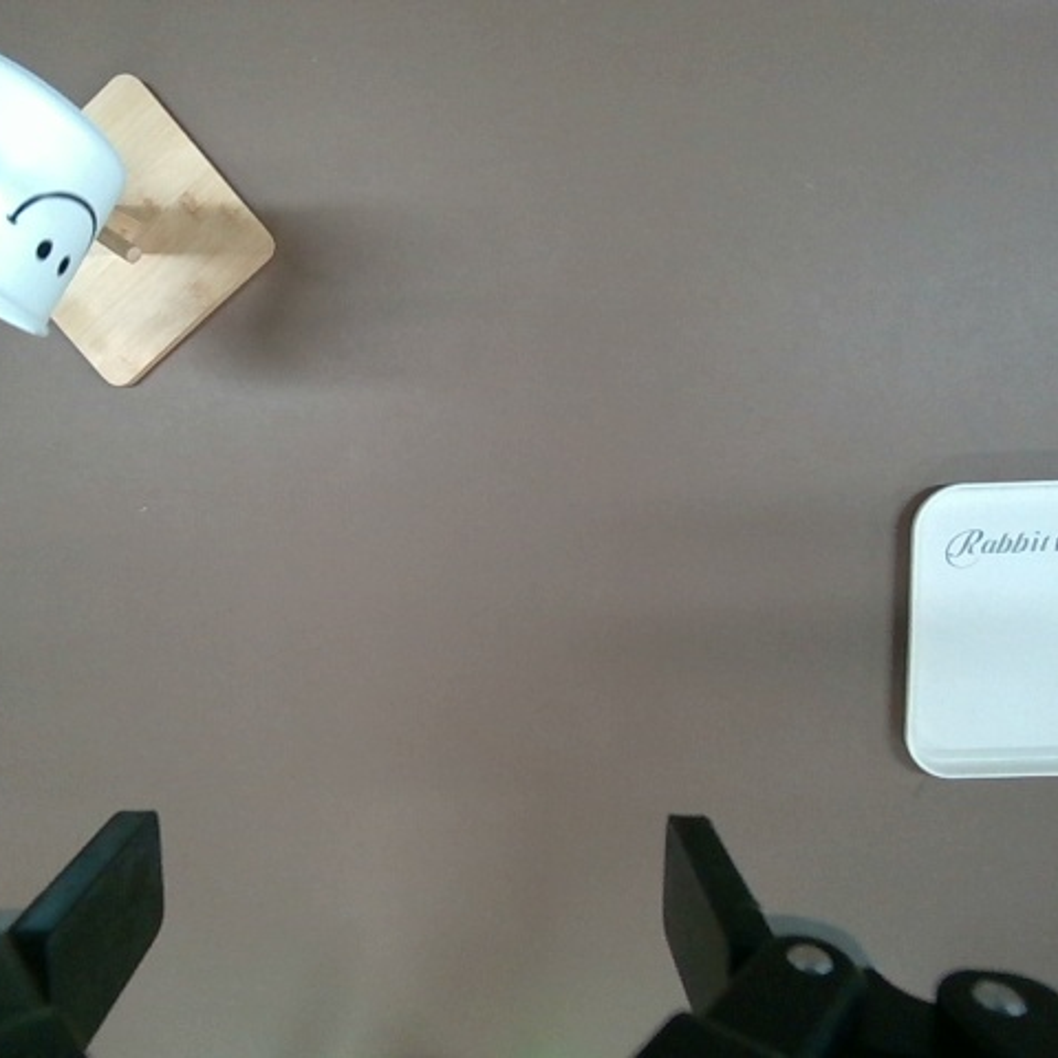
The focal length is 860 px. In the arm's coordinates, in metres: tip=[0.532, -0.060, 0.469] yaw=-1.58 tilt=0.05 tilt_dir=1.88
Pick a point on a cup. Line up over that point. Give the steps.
Cup: pixel (3, 225)
Spot straight below the gripper: (484, 555)
Gap right in the image ~ -0.181 m
Gap up in the image ~ 0.173 m
Image right, in the arm's axes = (cos(yaw), sin(yaw)) = (cos(-1.58), sin(-1.58)) = (-0.009, -1.000)
Image up, in the arm's axes = (-sin(yaw), cos(yaw)) = (1.000, -0.009)
Move = gap right * image right + gap up * image up = -0.181 * (-0.009, -1.000) + 0.173 * (1.000, -0.009) = (0.175, 0.179) m
New position = tip + move = (0.532, -0.060) + (0.175, 0.179) = (0.707, 0.119) m
Length of the move = sqrt(0.175**2 + 0.179**2) = 0.250 m
Lined up before the move (within 0.02 m)? 0.250 >= 0.02, so no
